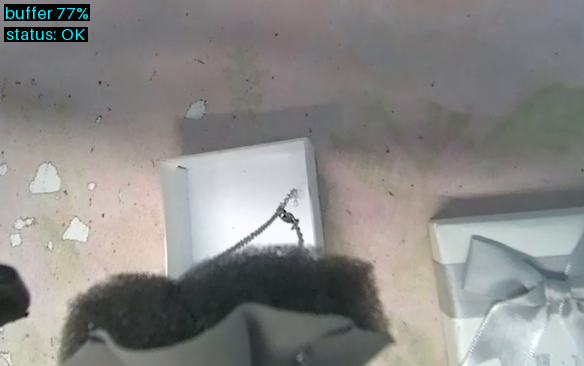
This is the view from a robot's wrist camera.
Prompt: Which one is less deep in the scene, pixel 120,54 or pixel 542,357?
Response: pixel 542,357

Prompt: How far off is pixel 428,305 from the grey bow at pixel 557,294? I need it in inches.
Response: 2.0

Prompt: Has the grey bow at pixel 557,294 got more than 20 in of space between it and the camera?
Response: no

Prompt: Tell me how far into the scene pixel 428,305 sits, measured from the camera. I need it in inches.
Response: 9.8

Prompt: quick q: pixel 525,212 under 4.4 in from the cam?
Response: no

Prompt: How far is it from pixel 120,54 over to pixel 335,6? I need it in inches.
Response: 4.9

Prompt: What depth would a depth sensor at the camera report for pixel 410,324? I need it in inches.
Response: 9.8

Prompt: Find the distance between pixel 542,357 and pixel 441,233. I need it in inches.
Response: 2.2

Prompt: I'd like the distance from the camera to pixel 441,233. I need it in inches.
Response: 9.1

